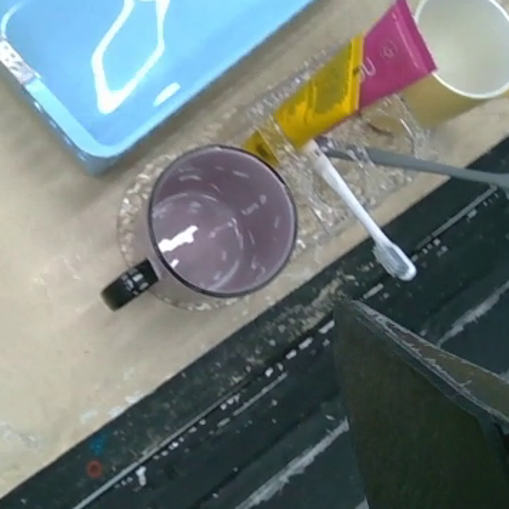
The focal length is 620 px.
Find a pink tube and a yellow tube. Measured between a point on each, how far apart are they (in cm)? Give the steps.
Pink tube: pixel (393, 55), depth ~ 35.0 cm
Yellow tube: pixel (318, 102), depth ~ 35.0 cm
Offset across the image ~ 5.1 cm
Depth offset = 35.0 - 35.0 = 0.0 cm
Straight-line distance = sqrt(offset across the image**2 + depth offset**2) = sqrt(5.1**2 + 0.0**2) = 5.1 cm
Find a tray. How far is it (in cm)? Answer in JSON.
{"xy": [412, 127], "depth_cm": 40.1}
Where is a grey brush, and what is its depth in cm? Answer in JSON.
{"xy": [443, 169], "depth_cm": 37.3}
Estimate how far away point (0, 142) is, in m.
0.426
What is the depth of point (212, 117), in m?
0.466
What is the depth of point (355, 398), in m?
0.128
